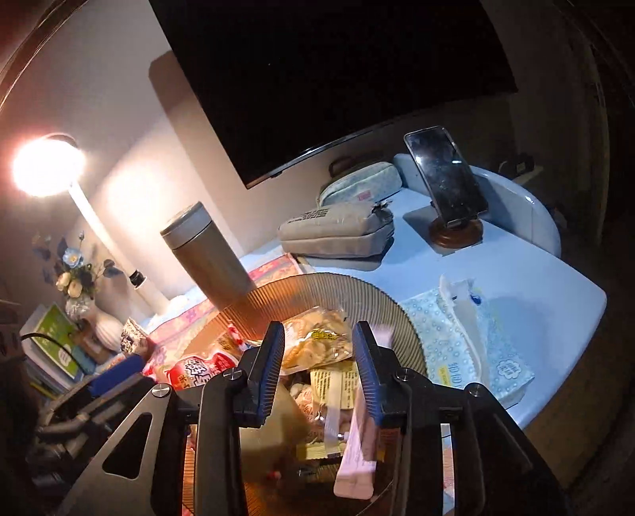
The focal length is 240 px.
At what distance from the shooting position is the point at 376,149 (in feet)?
1.82

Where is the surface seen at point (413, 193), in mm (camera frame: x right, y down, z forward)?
(219, -162, 496)

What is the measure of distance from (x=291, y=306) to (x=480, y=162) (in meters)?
0.81

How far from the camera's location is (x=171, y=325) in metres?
0.44

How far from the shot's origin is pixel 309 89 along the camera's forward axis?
369mm

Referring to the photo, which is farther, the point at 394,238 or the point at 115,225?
the point at 115,225

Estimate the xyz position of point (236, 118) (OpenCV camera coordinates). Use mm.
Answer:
(-141, -265, 365)

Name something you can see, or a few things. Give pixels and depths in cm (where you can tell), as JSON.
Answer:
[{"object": "tissue pack", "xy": [468, 341], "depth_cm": 14.9}, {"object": "pale pink pack", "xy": [357, 457]}, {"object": "red pack", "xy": [203, 367], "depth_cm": 18.2}, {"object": "lamp", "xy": [48, 165]}, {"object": "phone", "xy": [445, 175], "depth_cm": 29.4}]

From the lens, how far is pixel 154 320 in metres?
0.52

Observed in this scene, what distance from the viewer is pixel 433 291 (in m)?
0.21

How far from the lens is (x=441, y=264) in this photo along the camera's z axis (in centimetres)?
30.6

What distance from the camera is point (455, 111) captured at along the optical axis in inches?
21.25

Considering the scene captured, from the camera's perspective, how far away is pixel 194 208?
0.857 ft

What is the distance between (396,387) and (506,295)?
0.806 ft

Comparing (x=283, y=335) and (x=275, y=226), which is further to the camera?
(x=275, y=226)

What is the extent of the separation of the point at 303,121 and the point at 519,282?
0.43 m

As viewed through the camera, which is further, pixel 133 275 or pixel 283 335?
pixel 133 275

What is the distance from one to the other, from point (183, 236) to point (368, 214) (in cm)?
24.4
